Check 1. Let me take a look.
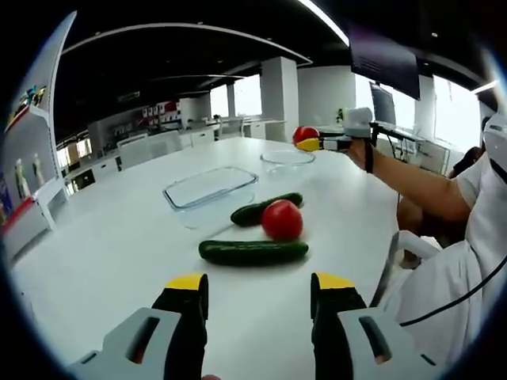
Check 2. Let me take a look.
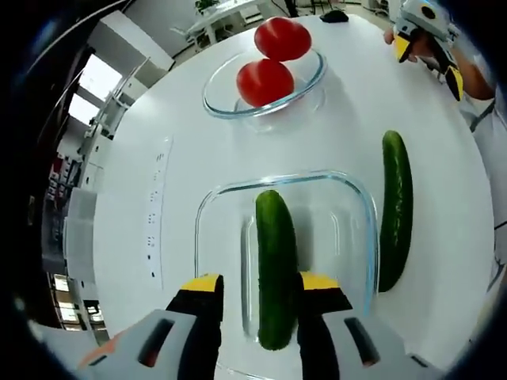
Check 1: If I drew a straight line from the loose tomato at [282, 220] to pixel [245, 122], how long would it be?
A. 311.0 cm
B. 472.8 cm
A
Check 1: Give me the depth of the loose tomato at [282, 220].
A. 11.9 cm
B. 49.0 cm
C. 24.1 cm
C
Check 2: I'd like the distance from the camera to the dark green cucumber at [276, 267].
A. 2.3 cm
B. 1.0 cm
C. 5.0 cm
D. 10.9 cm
D
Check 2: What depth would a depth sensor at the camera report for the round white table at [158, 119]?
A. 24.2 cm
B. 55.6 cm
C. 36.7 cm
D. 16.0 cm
C
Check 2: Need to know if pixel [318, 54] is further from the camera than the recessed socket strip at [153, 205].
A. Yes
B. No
B
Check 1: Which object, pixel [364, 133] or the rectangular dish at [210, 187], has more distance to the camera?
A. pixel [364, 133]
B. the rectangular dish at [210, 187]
B
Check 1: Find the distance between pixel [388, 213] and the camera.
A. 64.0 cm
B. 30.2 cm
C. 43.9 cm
B
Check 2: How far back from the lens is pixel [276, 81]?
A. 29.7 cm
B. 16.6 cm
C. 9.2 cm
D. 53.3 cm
B
